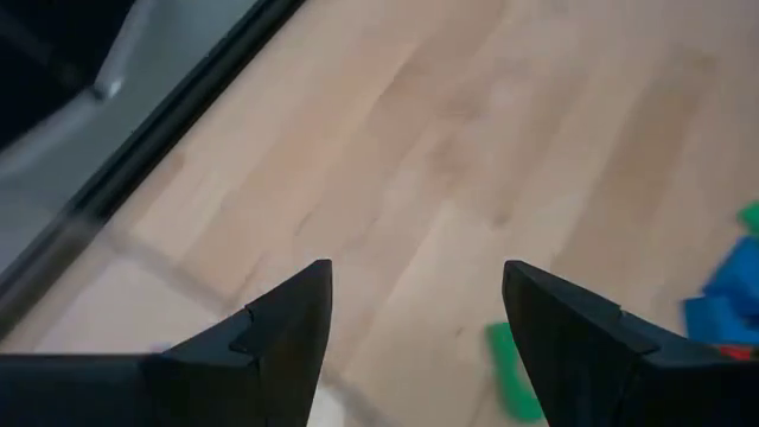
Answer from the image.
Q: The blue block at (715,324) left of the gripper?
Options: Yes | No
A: No
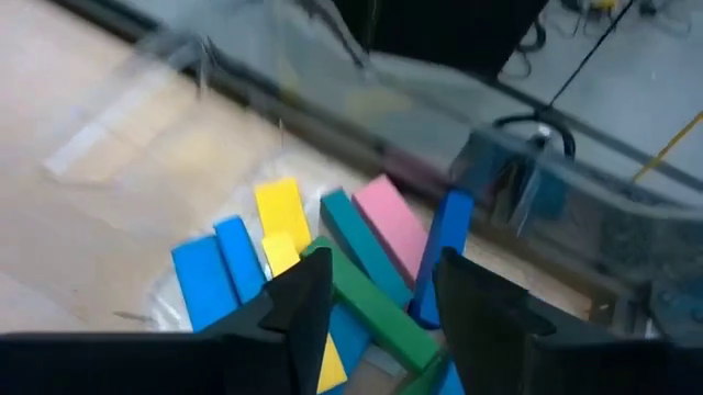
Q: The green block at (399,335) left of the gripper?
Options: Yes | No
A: No
